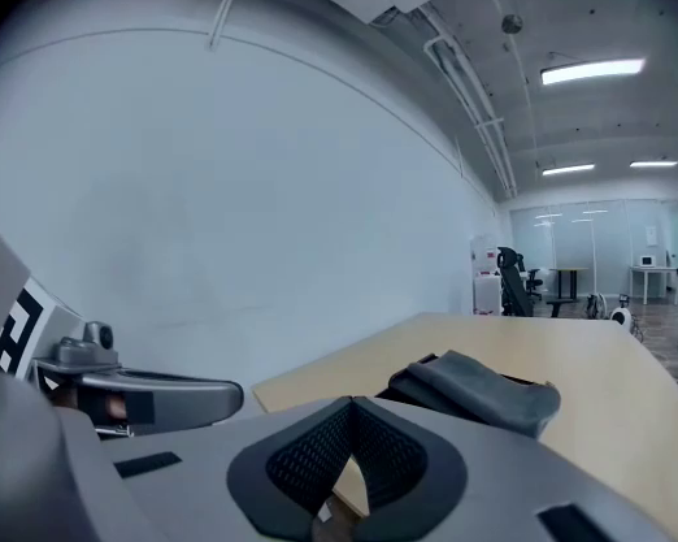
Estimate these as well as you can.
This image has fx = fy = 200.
Question: What distance separates the point at (452, 397) from the camera?
A: 0.224 m
B: 0.356 m
C: 0.141 m
D: 0.566 m
Answer: A

Question: Depth reading at the point at (205, 252)?
A: 0.476 m
B: 0.223 m
Answer: A

Question: Given 2 m, is the point at (440, 246) nearer the camera than that?
A: Yes
B: No
Answer: A

